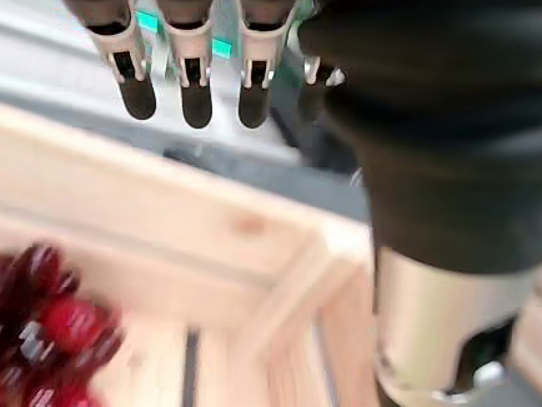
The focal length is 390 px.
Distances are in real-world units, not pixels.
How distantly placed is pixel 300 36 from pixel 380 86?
0.046 ft

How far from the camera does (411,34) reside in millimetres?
48

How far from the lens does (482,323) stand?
61mm

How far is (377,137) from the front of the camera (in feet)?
0.179

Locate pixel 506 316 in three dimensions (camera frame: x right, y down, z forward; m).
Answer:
(0.036, 0.018, 0.062)

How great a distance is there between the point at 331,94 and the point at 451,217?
0.081 ft

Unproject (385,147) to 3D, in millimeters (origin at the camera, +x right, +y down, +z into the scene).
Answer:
(15, -7, 54)

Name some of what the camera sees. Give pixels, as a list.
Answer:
- wooden crate (245, 304)

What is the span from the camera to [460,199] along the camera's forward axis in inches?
2.04

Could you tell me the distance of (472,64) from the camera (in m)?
0.047

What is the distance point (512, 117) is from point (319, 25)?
2.7cm

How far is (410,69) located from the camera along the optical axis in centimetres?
4.9

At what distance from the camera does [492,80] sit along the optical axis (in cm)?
4.7

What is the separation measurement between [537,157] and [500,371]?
0.042 metres

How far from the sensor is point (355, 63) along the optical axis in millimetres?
54
